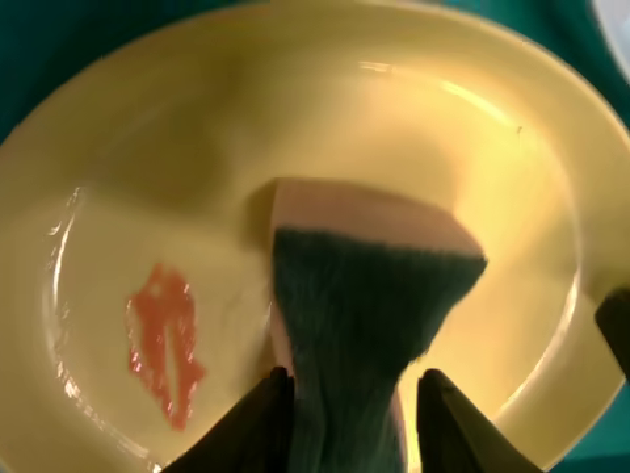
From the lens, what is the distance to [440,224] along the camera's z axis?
0.376 feet

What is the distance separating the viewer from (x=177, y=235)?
11.4 centimetres

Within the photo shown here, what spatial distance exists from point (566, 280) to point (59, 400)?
15.7 cm

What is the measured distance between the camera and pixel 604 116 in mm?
94

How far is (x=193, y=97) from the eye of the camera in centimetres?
9.8

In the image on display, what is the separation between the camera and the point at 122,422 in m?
0.14

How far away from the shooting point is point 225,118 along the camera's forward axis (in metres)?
0.10

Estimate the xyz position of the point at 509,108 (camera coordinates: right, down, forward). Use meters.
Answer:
(0.049, -0.032, 0.103)

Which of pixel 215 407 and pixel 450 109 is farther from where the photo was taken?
pixel 215 407

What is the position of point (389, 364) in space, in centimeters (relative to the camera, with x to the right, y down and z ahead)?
(1.7, 2.9, 9.7)

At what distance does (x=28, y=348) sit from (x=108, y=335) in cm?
1.8

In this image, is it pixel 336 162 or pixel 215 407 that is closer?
pixel 336 162

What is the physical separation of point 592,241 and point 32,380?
0.16 metres

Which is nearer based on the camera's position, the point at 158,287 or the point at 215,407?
the point at 158,287

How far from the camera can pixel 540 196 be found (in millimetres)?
116

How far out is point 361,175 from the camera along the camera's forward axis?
0.11 m

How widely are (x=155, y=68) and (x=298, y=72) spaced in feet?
0.10

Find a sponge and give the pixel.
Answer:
(355,302)
